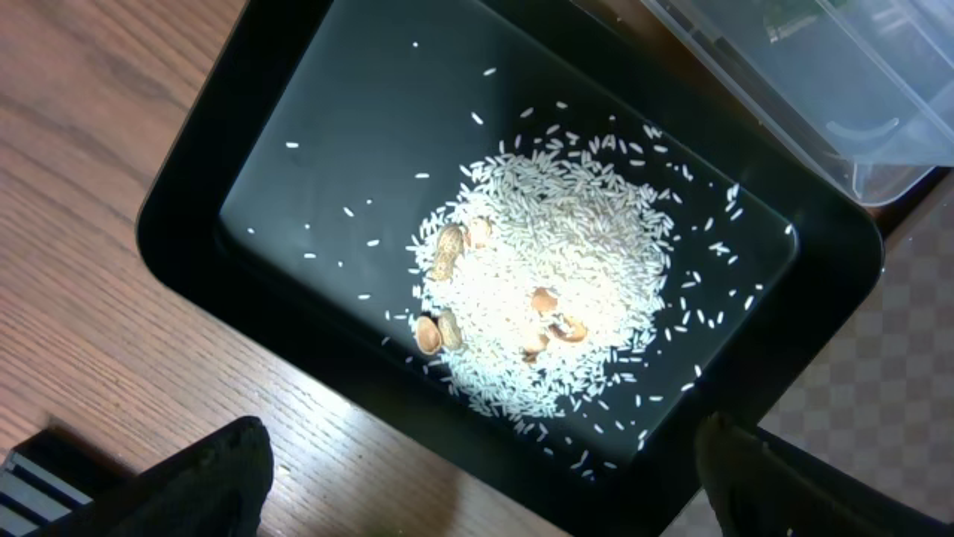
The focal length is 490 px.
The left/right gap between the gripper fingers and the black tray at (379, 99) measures 47 mm to the left.
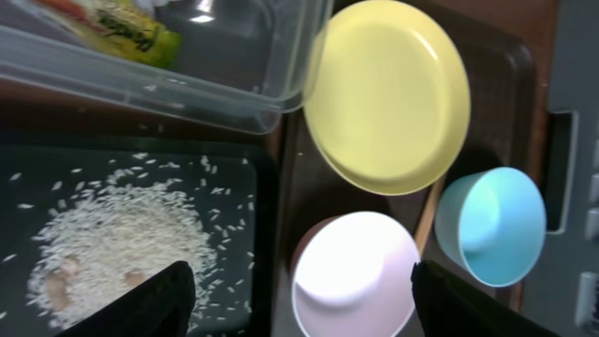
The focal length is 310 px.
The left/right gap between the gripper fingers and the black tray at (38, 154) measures 188 mm to the left.
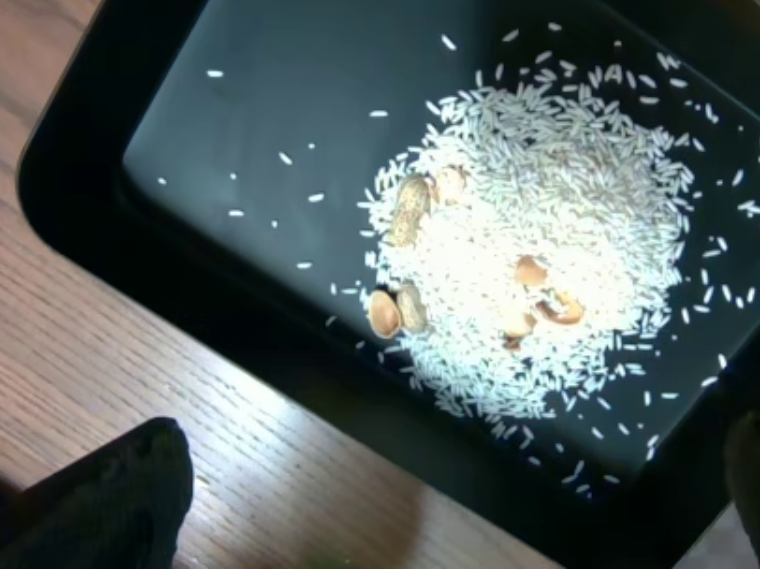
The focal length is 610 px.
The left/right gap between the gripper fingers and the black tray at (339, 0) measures 42 mm to the left.
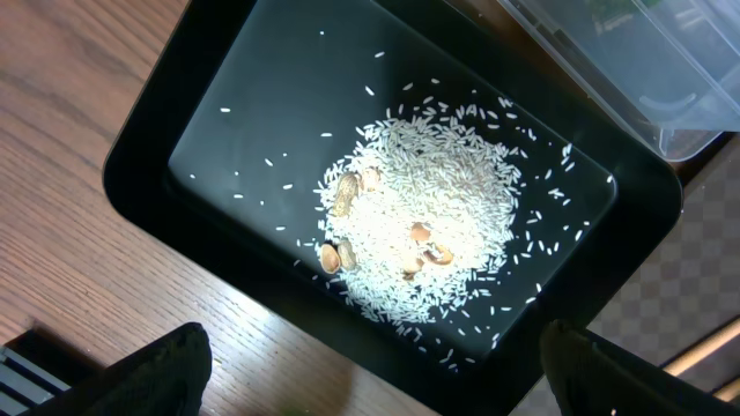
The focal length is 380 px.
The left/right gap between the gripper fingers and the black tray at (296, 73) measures 45 mm to the left.
